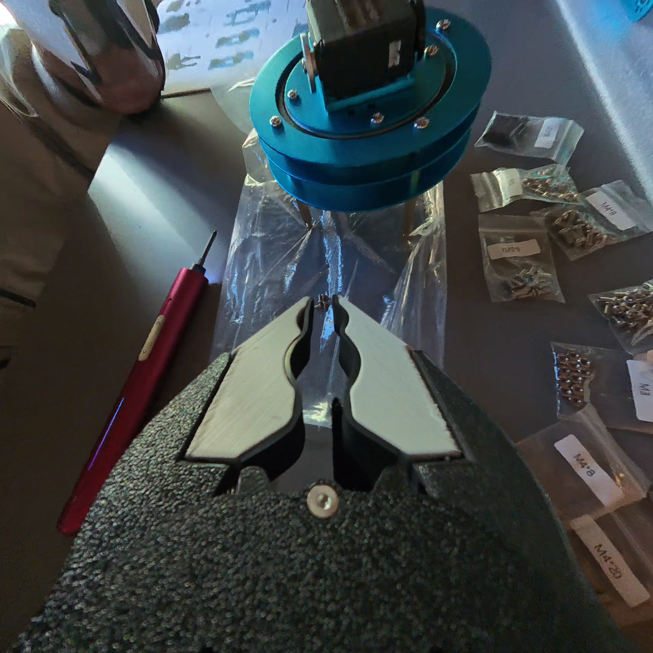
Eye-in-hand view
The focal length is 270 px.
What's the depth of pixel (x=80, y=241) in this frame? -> 24.5 cm
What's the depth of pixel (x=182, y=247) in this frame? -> 22.1 cm
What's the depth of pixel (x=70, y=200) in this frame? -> 26.4 cm
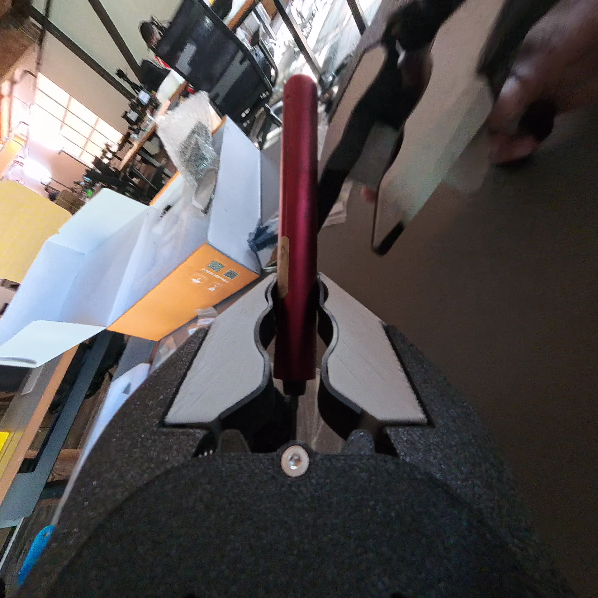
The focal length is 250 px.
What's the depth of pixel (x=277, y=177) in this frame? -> 42.8 cm
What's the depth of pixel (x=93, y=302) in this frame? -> 51.2 cm
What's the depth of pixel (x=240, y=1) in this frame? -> 162.2 cm
